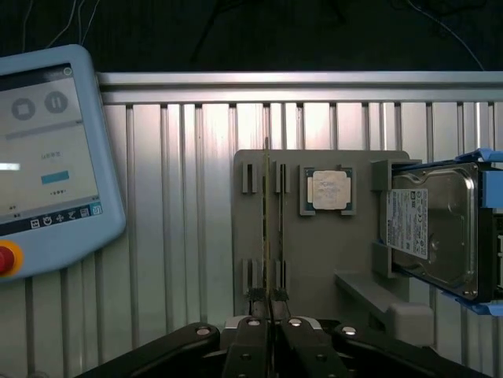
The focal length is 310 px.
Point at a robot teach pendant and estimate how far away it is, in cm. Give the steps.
Location: (46, 150)
Endpoints: (62, 46), (62, 268)
Span in the image = 268 - 46 = 222 px
True span: about 23.2 cm
Distance from the camera = focal length * true span / span in the image = 310 * 23.2 / 222 = 32.4 cm
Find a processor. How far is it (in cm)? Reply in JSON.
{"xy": [328, 190], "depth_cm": 34.6}
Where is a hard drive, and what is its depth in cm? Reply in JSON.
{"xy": [431, 228], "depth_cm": 26.0}
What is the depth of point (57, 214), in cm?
31.8
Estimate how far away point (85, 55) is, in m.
0.329
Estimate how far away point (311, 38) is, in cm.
121.5
